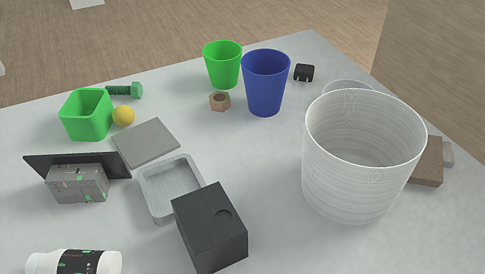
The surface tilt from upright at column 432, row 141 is 73 degrees.
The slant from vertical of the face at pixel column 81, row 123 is 0 degrees.
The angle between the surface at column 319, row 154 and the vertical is 1 degree.
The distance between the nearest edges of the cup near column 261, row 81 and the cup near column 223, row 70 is 3.7 centimetres.
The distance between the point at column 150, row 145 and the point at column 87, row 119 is 11.3 centimetres.
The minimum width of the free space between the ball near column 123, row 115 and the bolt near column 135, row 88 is 4.4 centimetres.
